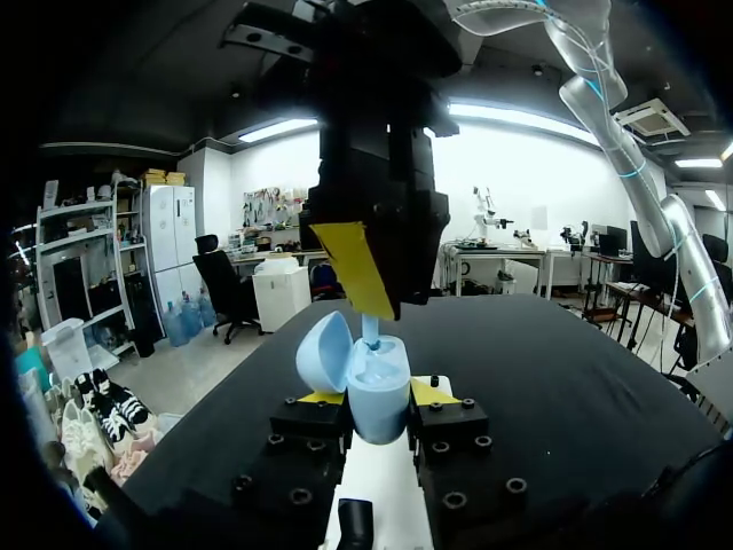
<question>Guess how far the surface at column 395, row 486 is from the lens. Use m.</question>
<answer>0.14 m.</answer>
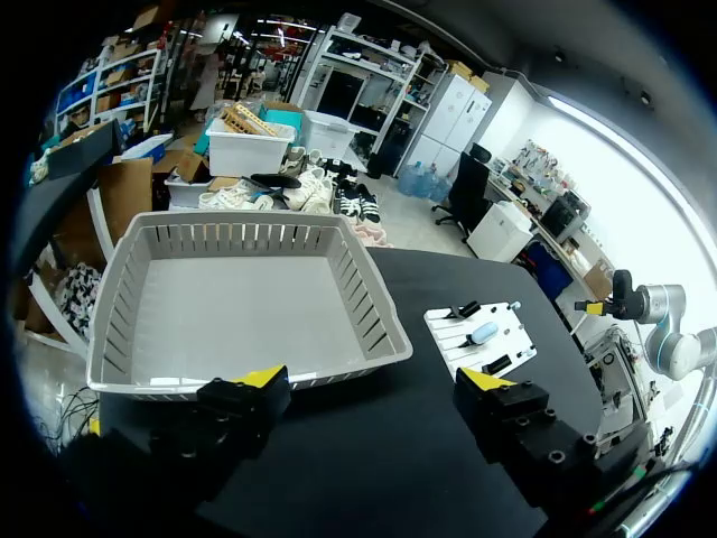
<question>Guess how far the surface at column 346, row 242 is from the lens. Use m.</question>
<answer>0.35 m.</answer>
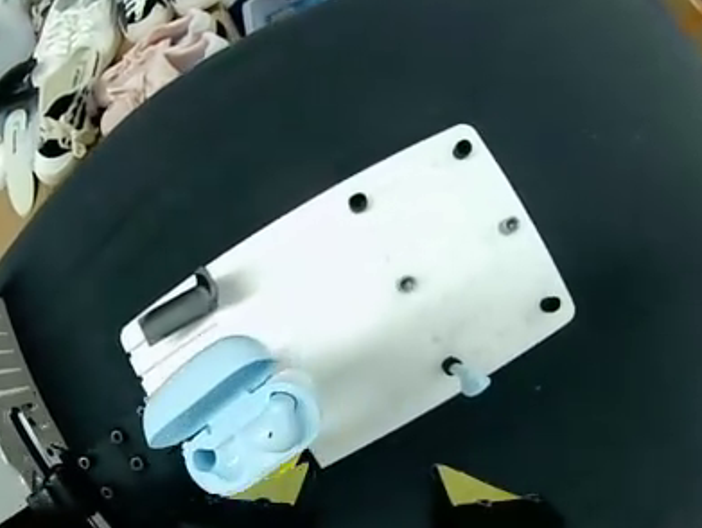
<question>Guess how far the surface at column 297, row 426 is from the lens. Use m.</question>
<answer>0.10 m.</answer>
